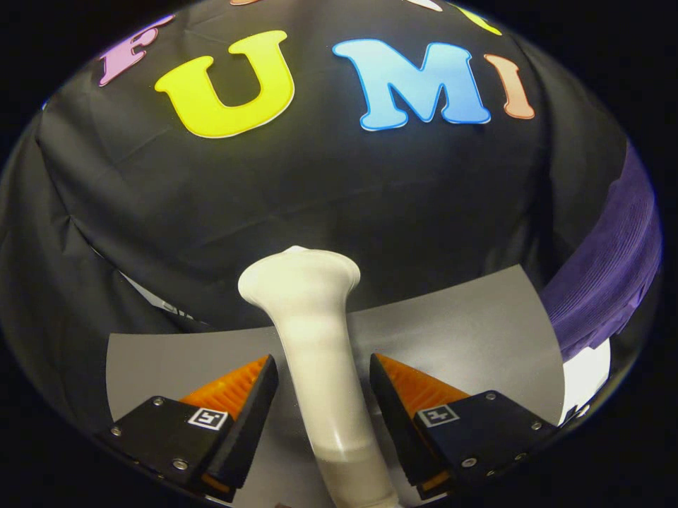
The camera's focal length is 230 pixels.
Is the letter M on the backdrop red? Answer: No, the letter M is blue.
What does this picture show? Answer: It shows a gripper's view of a long cream-white object between its two fingers, in front of a black cloth decorated with colourful letters.
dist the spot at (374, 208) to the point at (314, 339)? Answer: The spot at (374, 208) and the point at (314, 339) are 0.54 m apart.
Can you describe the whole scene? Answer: A smooth cream-white object with a long handle-like body and a wider end sits between two black and orange gripper fingers, with a grey panel behind it. Beyond that is a black cloth backdrop with colourful letters on it, including a yellow U and a blue M. Some purple pleated fabric is visible on the right.
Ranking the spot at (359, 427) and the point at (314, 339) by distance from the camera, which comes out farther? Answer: For the spot at (359, 427) versus the point at (314, 339), the deeper object is the point at (314, 339).
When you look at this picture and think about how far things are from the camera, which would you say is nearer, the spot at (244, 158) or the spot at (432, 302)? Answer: Comparing the spot at (244, 158) and the spot at (432, 302), the smaller distance from the camera belongs to the spot at (432, 302).
